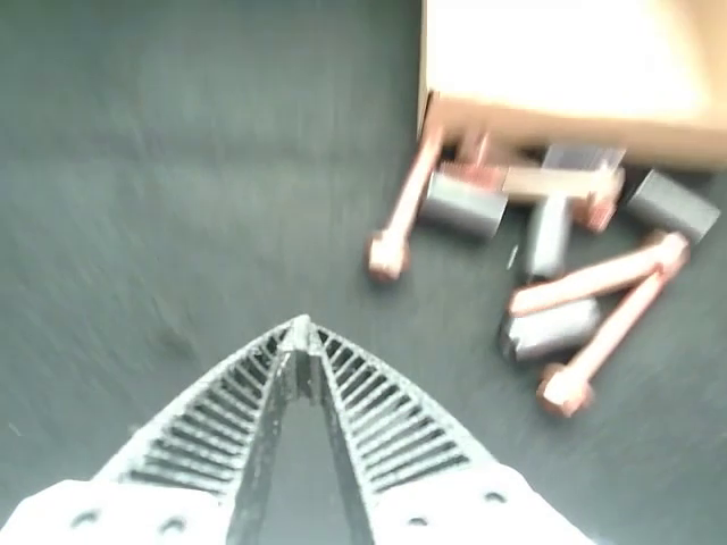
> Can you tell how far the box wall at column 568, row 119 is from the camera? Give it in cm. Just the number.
23.8
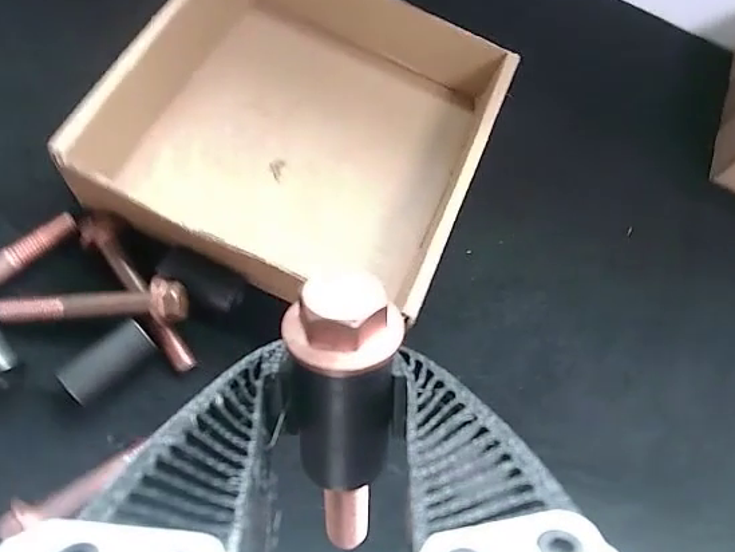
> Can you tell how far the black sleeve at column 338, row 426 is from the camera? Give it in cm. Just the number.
12.0
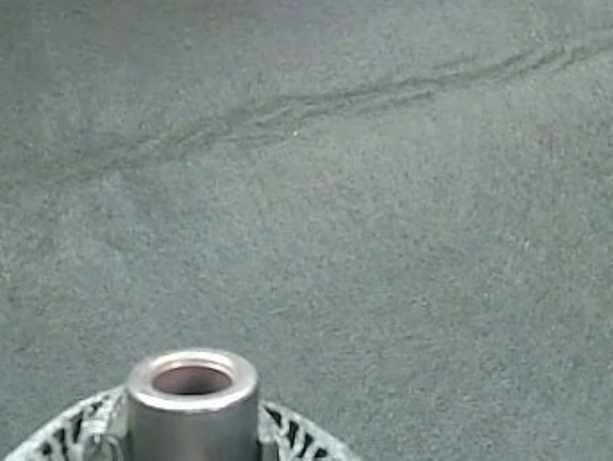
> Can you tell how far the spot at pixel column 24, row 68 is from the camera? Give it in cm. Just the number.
31.7
